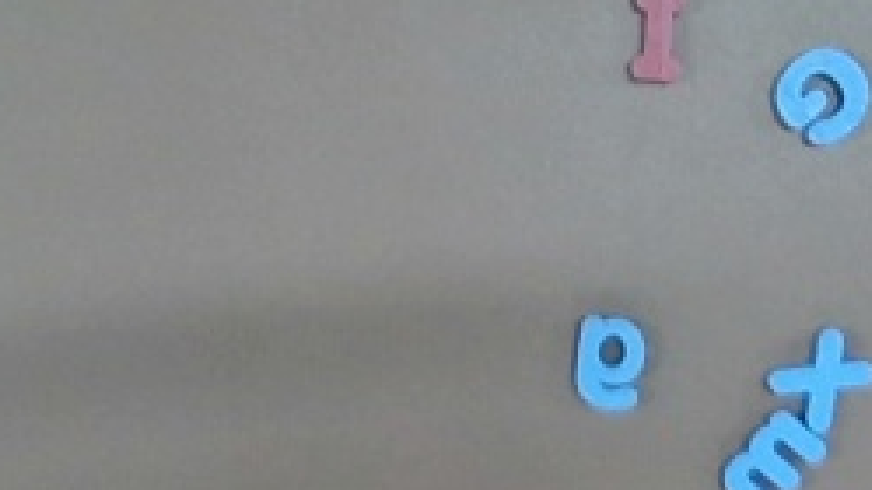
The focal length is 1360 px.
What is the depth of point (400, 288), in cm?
49.2
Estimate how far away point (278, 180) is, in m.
0.486
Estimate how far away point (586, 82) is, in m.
0.479
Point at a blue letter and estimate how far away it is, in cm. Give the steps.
Pixel: (604, 383)
Opposite edges: (611, 316), (611, 411)
Apparent size = 411 - 316 = 95 px
True size ≈ 3.4 cm
Distance from the camera = focal length · true size / apparent size = 1360 · 3.4 / 95 = 48.7 cm
